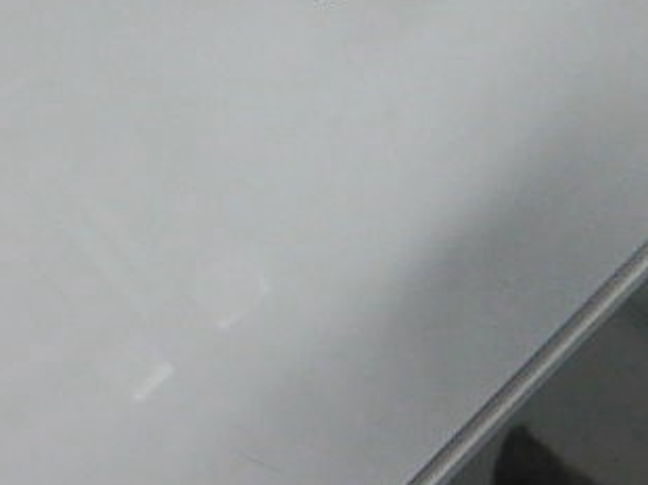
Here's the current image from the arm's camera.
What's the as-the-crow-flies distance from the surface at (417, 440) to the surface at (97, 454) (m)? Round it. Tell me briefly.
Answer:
Best guess: 0.16m.
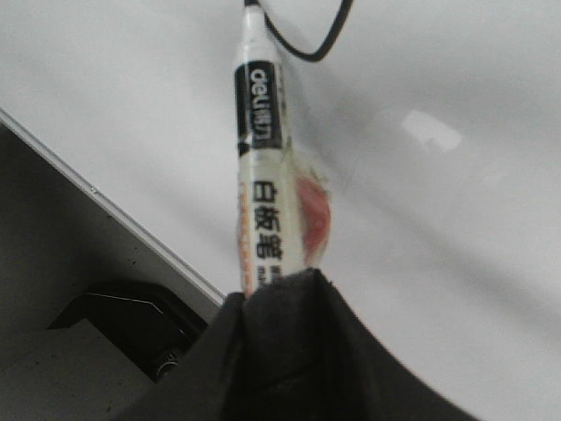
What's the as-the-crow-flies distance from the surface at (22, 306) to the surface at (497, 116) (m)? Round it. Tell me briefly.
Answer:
Best guess: 1.17m.
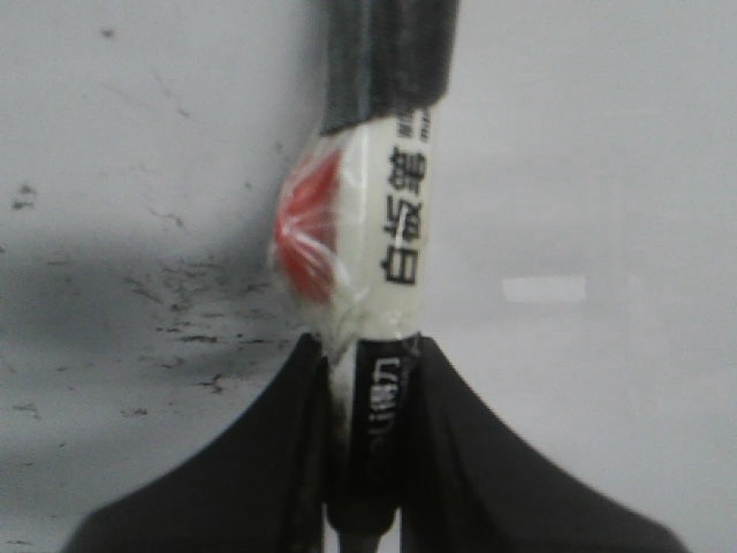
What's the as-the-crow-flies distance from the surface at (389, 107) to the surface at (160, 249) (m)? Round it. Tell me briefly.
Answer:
Best guess: 0.06m.
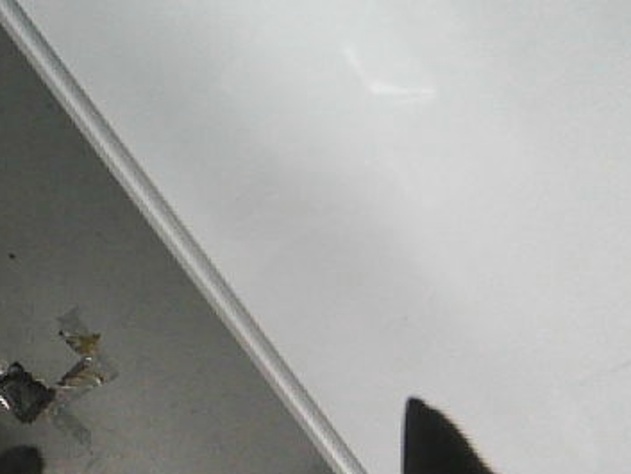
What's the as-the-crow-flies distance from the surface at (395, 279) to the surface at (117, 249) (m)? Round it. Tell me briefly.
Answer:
Best guess: 0.76m.
